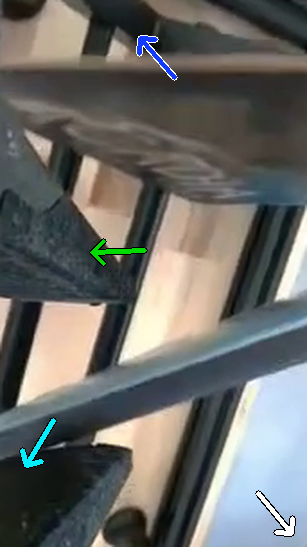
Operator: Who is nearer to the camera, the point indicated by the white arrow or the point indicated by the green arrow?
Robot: It looks like the point indicated by the green arrow is nearer.
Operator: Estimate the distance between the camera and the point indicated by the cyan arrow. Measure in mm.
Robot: That's 93 millimetres.
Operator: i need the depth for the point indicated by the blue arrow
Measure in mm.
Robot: Somewhere near 246 millimetres.
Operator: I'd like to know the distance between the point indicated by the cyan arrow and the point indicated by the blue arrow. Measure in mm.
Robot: Around 200 millimetres.
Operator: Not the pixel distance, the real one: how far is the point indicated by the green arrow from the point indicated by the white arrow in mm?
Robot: Around 1888 millimetres.
